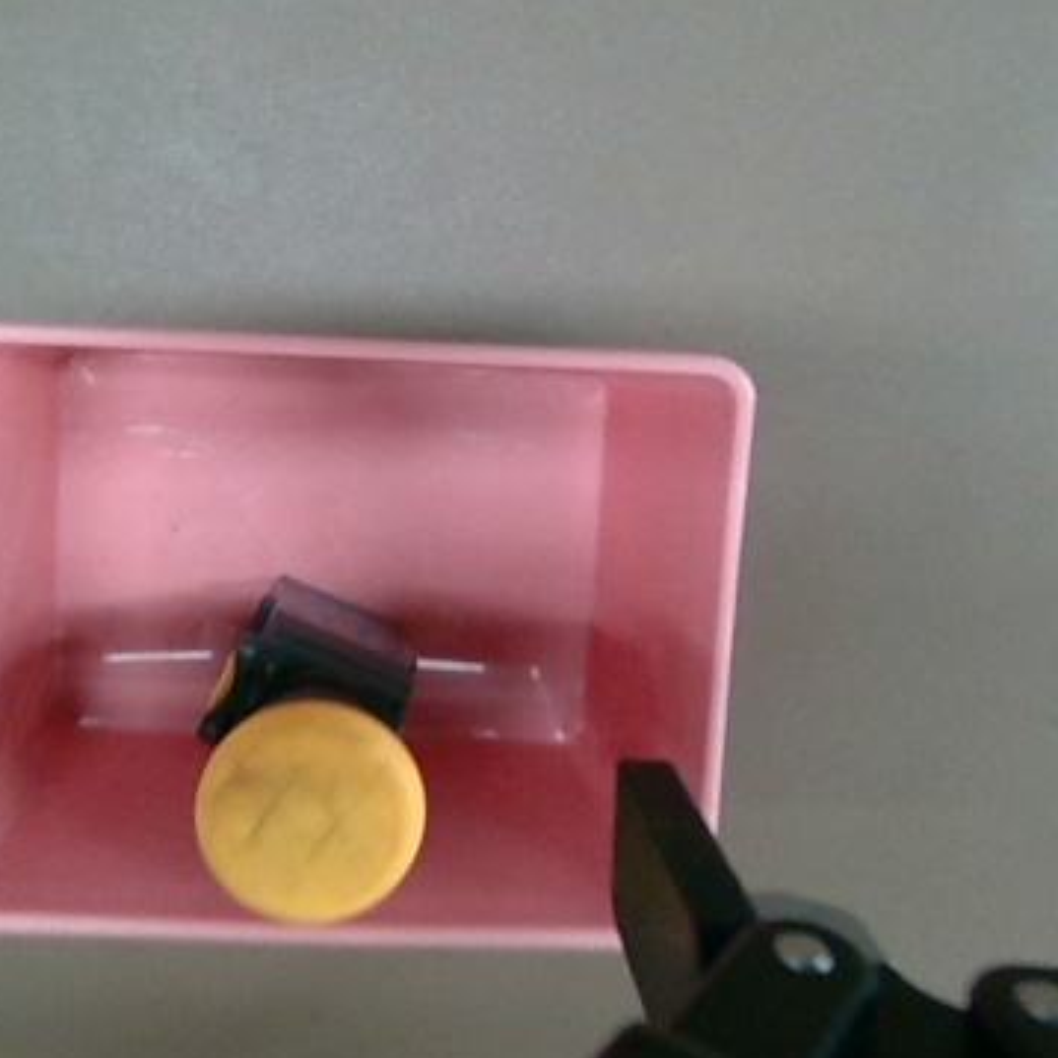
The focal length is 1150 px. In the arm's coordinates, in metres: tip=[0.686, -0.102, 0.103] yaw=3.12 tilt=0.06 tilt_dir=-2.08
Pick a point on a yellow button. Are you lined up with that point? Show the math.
Yellow button: pixel (308, 802)
Where the gripper would land: (295, 702)
Offset right in the picture ≈ 0.002 m
Offset up in the picture ≈ -0.015 m
Picture right, in the arm's axes = (cos(yaw), sin(yaw)) = (cos(3.12), sin(3.12)) = (-1.000, 0.022)
Picture up, in the arm's axes = (-sin(yaw), cos(yaw)) = (-0.022, -1.000)
Move = offset right × picture right + offset up × picture up = 0.002 × (-1.000, 0.022) + (-0.015) × (-0.022, -1.000) = (-0.002, 0.015) m
New position = tip + move = (0.686, -0.102) + (-0.002, 0.015) = (0.684, -0.087) m
Distance to move = √((-0.002)² + 0.015²) = 0.015 m
Lined up (within 0.02 m)? 0.015 < 0.02, so yes
